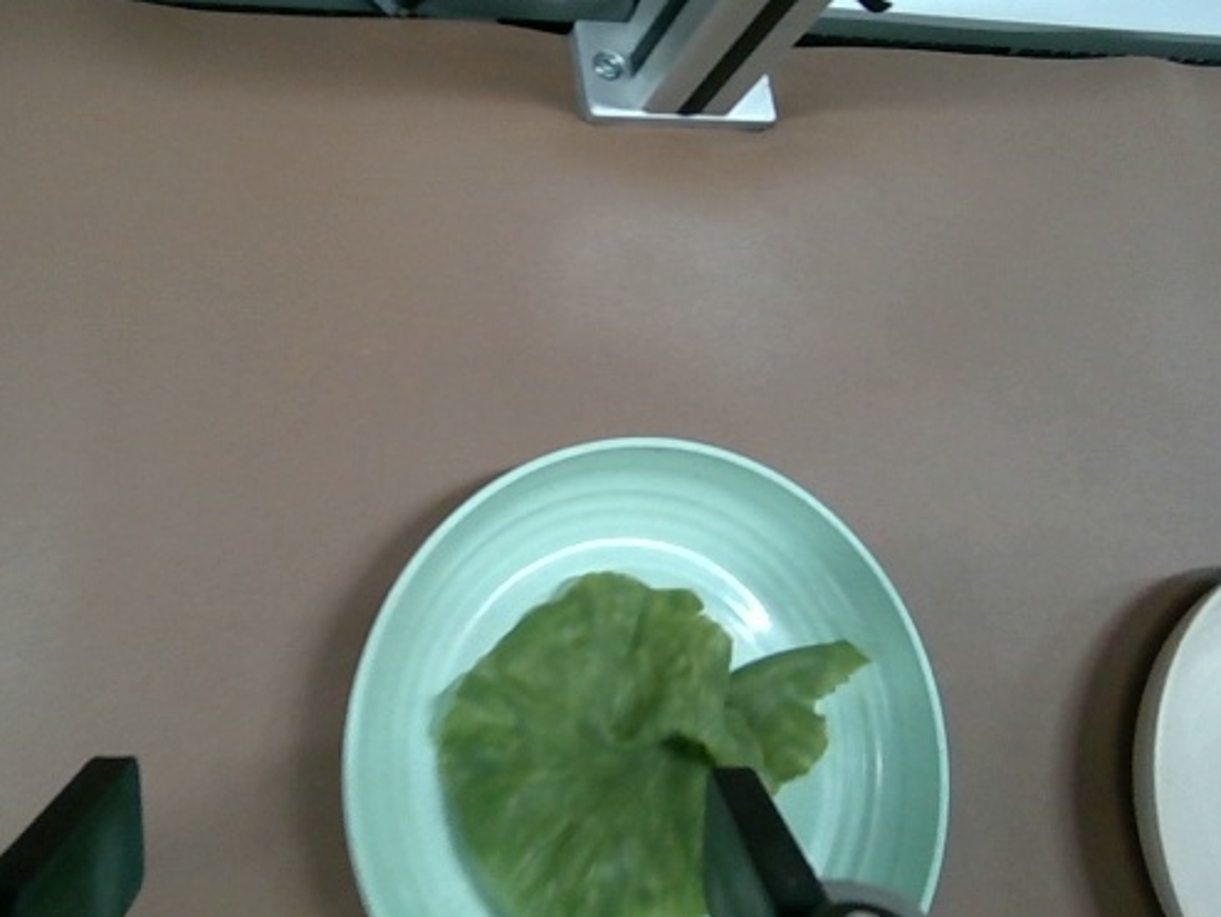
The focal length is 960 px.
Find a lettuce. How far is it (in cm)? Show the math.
Position in the image: (584, 735)
Edge pixels: (500, 909), (710, 622)
Size in the image = sqrt((710 - 500)^2 + (909 - 622)^2) = 356 px
Real size ≈ 11.0 cm
Depth = focal length * real size / size in the image = 960 * 11.0 / 356 = 29.7 cm
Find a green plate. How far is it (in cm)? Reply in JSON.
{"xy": [671, 512], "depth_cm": 32.3}
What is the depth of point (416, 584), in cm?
28.4
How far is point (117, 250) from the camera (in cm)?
30.7
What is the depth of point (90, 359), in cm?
29.7
